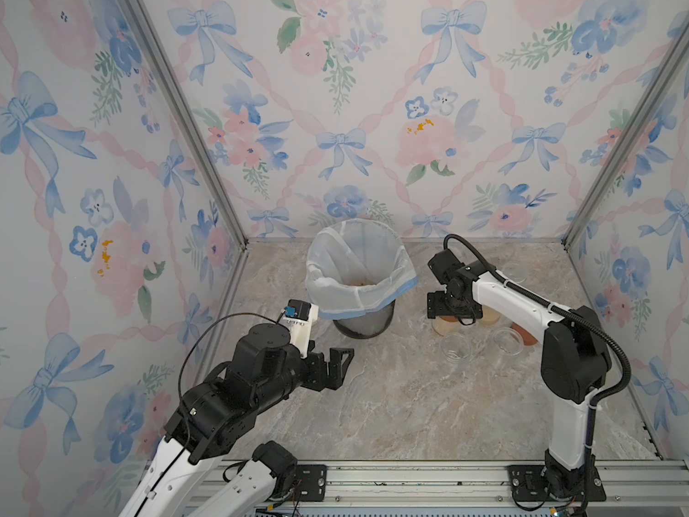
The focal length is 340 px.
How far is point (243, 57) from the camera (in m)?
0.815
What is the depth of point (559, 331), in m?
0.514
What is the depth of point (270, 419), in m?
0.846
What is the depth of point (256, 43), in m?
0.798
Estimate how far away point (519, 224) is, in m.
1.225
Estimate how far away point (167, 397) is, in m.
0.854
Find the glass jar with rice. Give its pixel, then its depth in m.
(453, 346), 0.970 m
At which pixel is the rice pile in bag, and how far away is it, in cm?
(361, 281), 105.3 cm
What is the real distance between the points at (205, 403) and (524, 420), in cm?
73.4
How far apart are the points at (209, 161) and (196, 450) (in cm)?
85.7
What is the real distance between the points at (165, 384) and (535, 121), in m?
1.176
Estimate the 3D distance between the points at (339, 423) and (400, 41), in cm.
92.4
